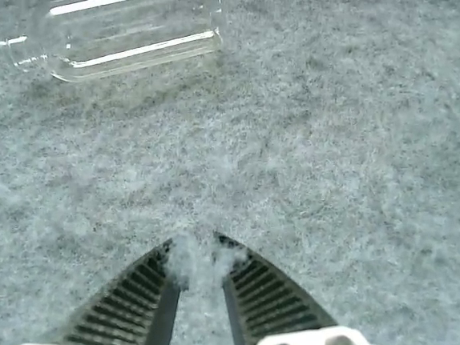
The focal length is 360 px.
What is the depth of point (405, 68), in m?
0.202
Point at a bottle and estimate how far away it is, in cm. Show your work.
Location: (82, 38)
Endpoints: (8, 39), (220, 39)
Apparent size = 220 − 8 = 212 px
Real size ≈ 12.8 cm
Distance = focal length × real size / apparent size = 360 × 12.8 / 212 = 21.7 cm
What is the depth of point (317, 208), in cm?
17.6
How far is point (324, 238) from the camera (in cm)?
17.0
